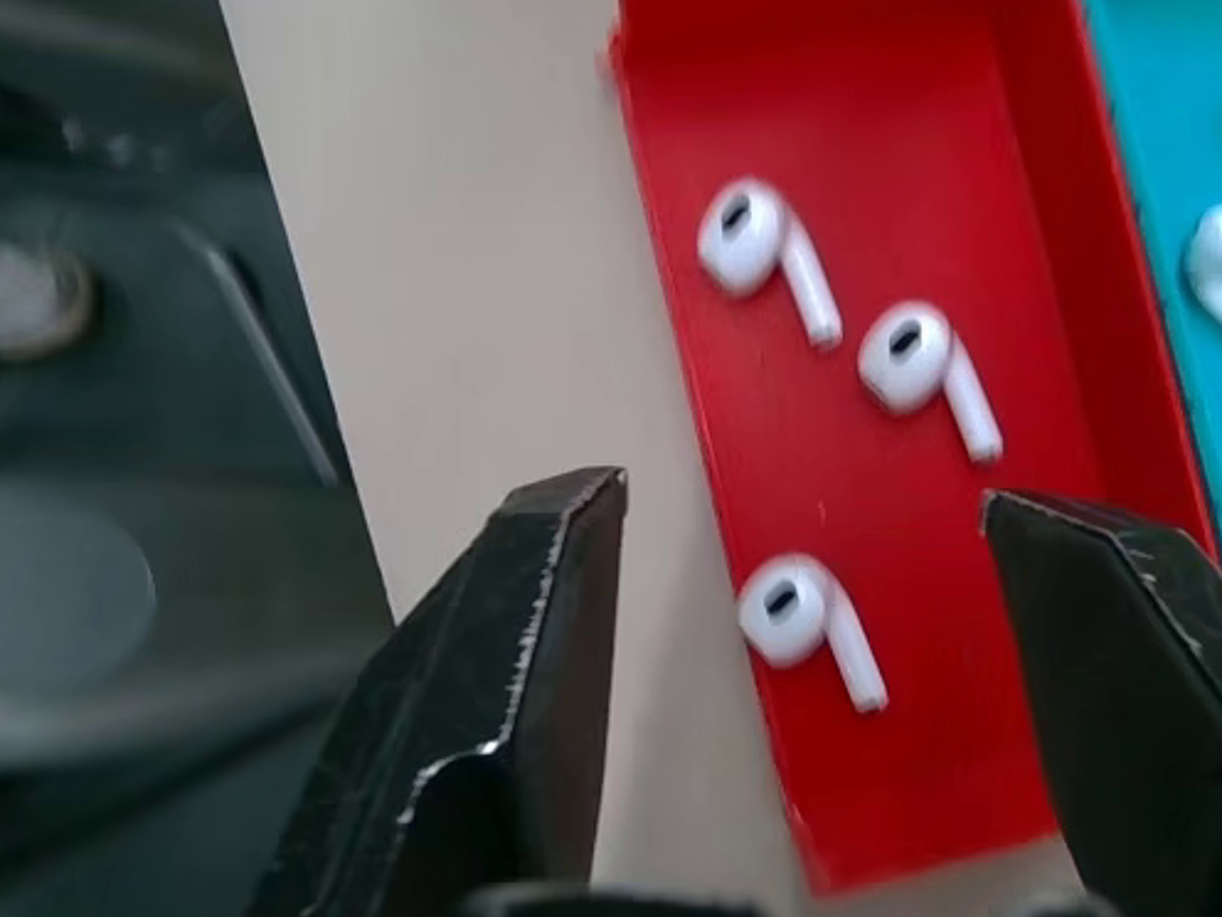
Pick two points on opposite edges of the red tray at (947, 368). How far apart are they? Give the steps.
Physical size ~ 8.2 cm
Edge pixels: (699, 428), (1156, 319)
Apparent size = sqrt((1156 - 699)**2 + (428 - 319)**2) = 470 px
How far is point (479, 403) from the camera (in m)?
0.182
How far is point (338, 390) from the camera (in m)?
0.182
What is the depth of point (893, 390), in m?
0.180
